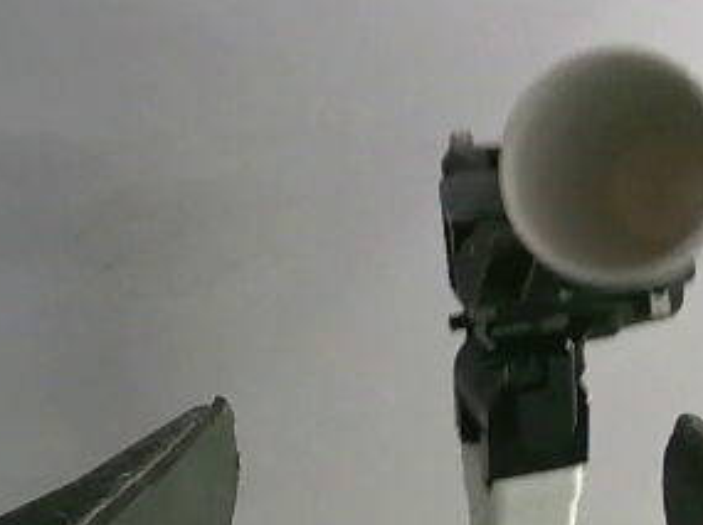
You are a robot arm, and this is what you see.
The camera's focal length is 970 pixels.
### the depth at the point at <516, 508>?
About 49.9 cm.

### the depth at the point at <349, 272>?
About 79.3 cm.

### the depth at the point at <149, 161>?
About 74.7 cm.

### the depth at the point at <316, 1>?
About 73.6 cm.

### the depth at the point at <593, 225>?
About 27.4 cm.

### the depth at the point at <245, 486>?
About 83.1 cm.

